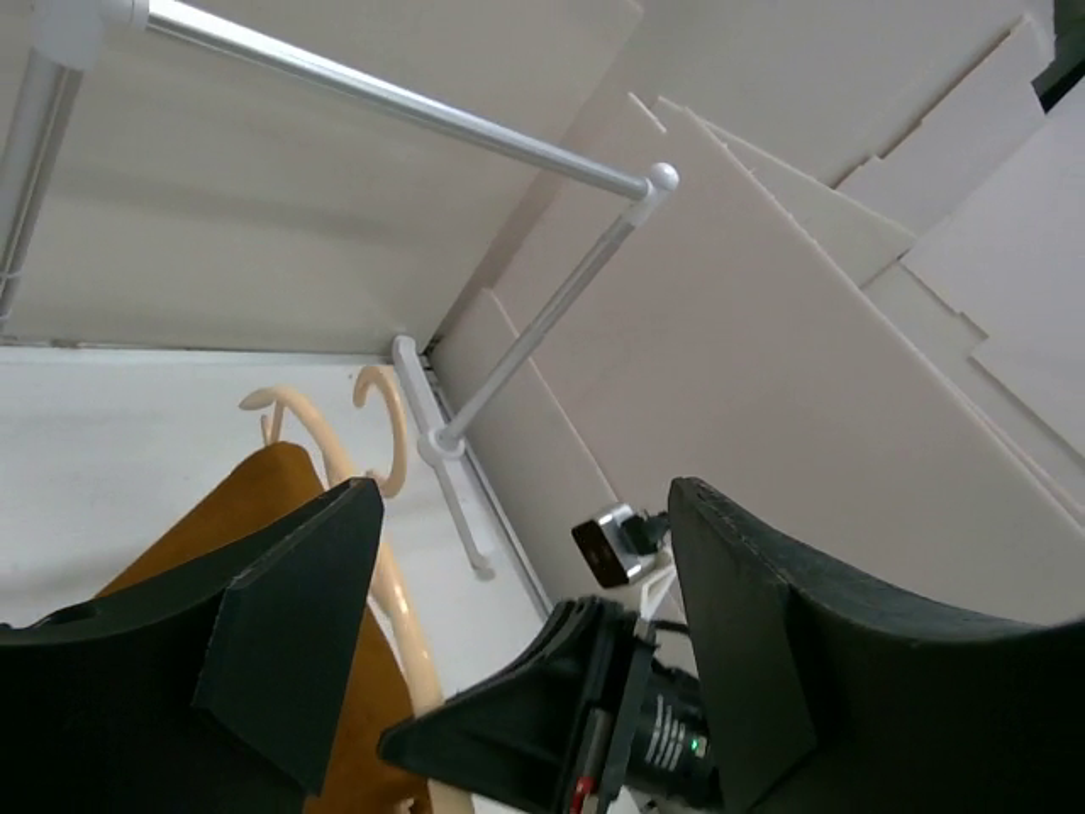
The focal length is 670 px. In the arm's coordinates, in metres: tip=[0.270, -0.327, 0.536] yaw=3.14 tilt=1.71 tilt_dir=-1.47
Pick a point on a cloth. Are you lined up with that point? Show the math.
Cloth: pixel (356, 770)
Going straight down, the gripper lands: below the picture
Offset right in the picture ≈ 0.065 m
Offset up in the picture ≈ 0.026 m
Picture right, in the arm's axes = (cos(yaw), sin(yaw)) = (cos(3.14), sin(3.14)) = (-1.000, 0.002)
Picture up, in the arm's axes = (-sin(yaw), cos(yaw)) = (-0.002, -1.000)
Move = offset right · picture right + offset up · picture up = 0.065 · (-1.000, 0.002) + 0.026 · (-0.002, -1.000) = (-0.065, -0.026) m
Target = tip + move = (0.270, -0.327) + (-0.065, -0.026) = (0.205, -0.353) m
Length of the move = √((-0.065)² + (-0.026)²) = 0.070 m
Lined up (within 0.02 m)? 0.070 ≥ 0.02, so no
